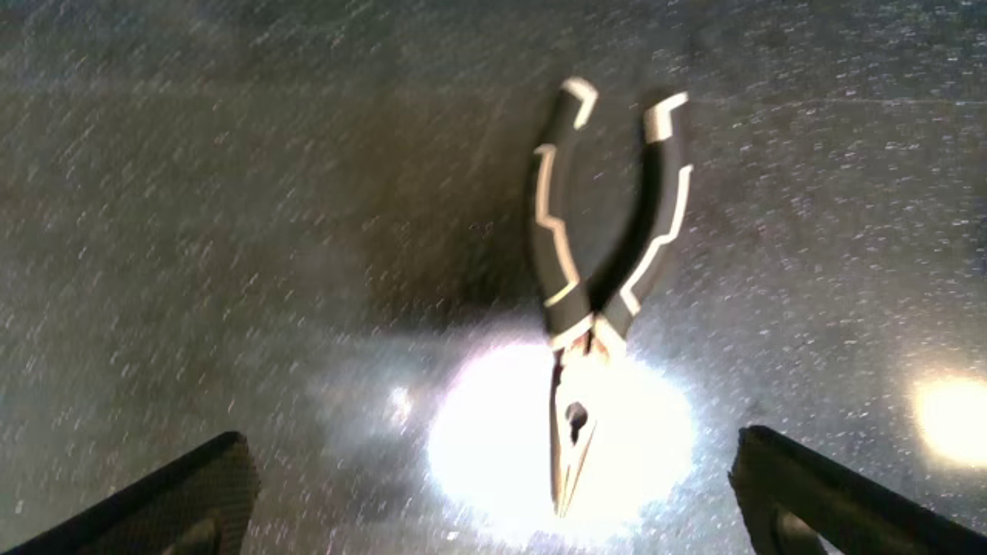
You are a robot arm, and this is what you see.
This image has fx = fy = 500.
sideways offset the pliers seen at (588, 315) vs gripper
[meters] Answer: right by 0.034 meters
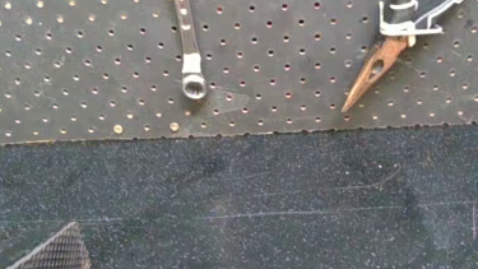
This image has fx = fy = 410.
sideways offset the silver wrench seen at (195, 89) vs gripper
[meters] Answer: left by 0.081 meters
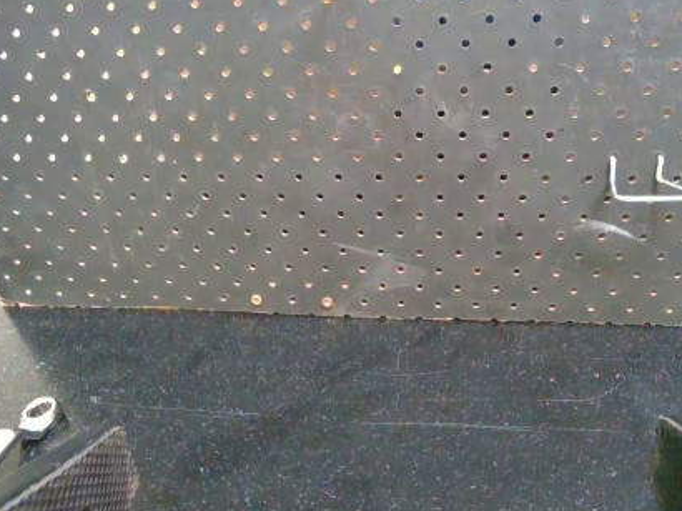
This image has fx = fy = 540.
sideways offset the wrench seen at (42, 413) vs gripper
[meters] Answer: left by 0.204 meters
